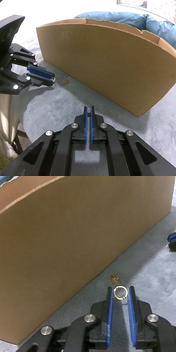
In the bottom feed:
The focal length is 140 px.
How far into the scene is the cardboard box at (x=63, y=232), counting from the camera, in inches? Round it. 4 in.
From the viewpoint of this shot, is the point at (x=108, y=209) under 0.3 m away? Yep.
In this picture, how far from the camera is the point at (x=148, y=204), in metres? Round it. 0.14 m.
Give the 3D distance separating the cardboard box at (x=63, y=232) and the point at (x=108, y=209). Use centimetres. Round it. 4 cm.
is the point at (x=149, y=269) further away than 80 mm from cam Yep.
